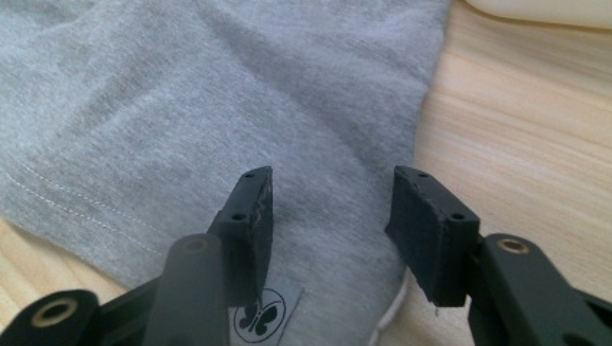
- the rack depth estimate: Rack not visible.
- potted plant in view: No.
- relative depth the spot at (247, 28) wrt the butterfly @ (261, 316): 6.4 centimetres.
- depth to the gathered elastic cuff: Gathered elastic cuff not visible.
- sensor-to-spot at (238, 43) distance: 15.7 centimetres.
